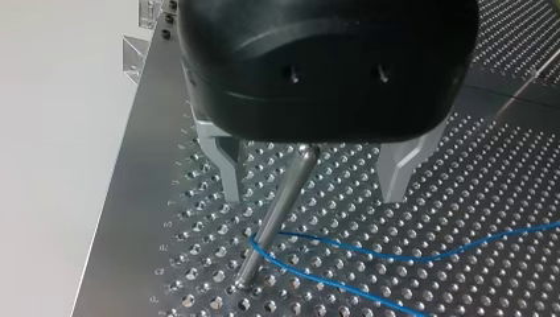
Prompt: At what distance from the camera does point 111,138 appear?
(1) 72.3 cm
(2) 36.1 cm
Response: 2

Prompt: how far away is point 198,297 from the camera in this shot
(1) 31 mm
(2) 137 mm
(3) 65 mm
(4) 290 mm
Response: 4

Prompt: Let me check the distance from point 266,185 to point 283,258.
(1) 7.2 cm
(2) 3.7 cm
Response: 1

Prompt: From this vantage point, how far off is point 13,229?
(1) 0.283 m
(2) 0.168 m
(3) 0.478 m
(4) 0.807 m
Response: 1

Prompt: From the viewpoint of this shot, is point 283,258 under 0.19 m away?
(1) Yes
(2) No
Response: 2

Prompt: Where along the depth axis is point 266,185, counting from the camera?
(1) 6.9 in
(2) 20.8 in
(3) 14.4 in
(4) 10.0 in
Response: 3

